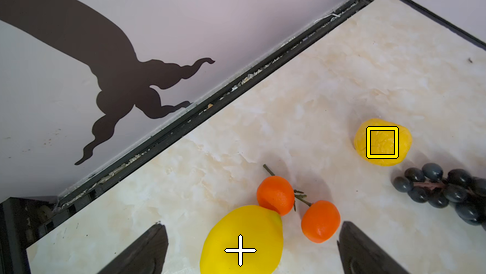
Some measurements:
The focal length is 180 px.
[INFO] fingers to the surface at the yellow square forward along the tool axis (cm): 11.6
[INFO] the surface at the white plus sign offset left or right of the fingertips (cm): 0.8 to the left
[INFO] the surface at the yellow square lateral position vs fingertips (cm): 14.9 to the right
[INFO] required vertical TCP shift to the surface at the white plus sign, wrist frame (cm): 7.7 down
